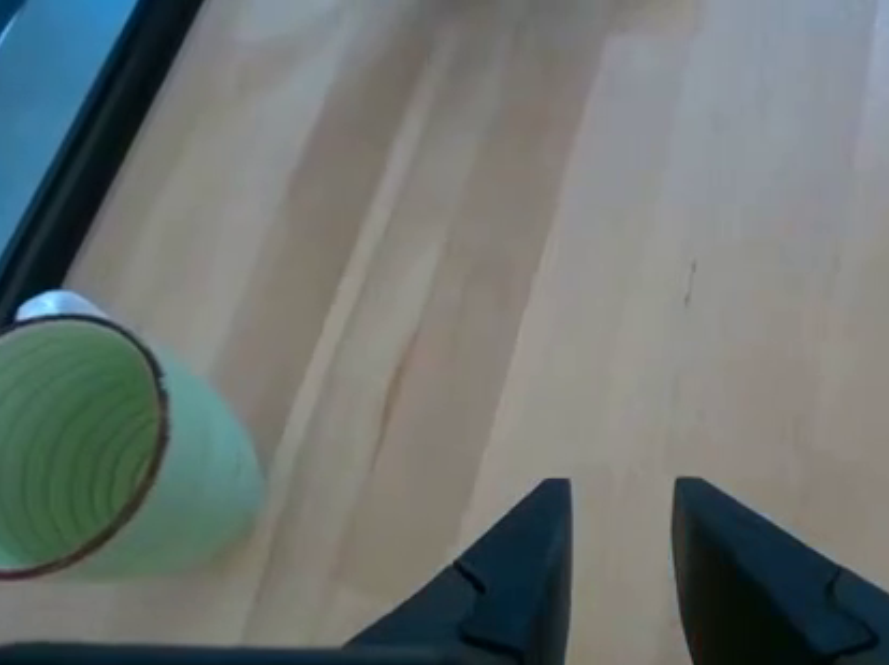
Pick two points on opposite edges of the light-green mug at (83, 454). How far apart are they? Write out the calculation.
True span ≈ 8.8 cm
Endpoints: (83, 316), (83, 578)
Span in the image = 578 - 316 = 262 px
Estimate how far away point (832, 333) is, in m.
0.322
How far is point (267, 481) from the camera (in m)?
0.317
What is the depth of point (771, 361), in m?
0.320
